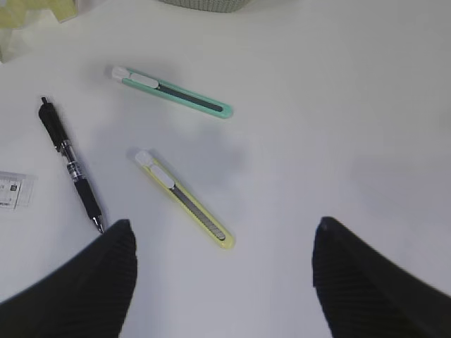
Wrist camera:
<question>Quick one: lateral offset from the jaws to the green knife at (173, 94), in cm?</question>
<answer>left 4.8 cm</answer>
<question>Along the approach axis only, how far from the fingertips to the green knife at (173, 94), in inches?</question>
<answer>10.0 in</answer>
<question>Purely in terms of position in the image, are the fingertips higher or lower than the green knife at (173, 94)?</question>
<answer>lower</answer>
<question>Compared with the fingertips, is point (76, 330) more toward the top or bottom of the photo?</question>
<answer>bottom</answer>
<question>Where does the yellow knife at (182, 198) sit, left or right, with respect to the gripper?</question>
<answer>left</answer>
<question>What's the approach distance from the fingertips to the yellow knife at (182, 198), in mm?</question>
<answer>189 mm</answer>
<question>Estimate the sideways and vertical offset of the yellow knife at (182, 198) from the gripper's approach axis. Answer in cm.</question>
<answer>left 3.6 cm, down 10.4 cm</answer>
